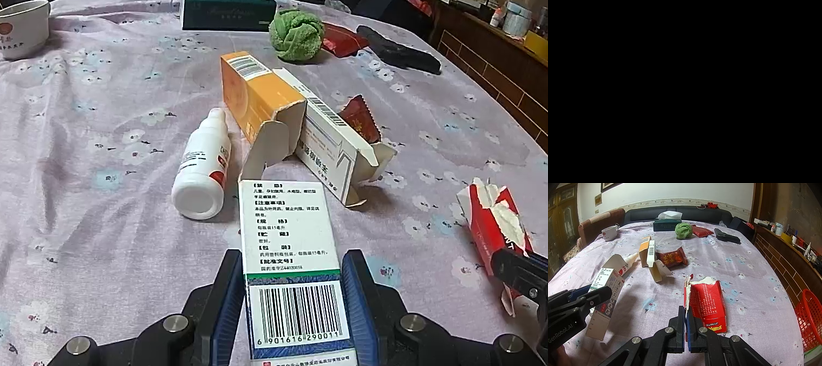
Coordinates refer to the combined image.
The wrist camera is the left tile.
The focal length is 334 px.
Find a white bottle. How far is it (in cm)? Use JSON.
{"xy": [205, 165], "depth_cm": 18.4}
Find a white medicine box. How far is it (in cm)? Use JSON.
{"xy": [291, 246], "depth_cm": 11.6}
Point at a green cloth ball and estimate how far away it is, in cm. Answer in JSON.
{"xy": [297, 33], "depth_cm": 39.1}
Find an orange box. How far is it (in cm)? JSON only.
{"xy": [256, 94], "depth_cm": 22.8}
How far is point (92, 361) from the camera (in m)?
0.060
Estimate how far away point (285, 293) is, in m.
0.105
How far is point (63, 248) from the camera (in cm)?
14.7
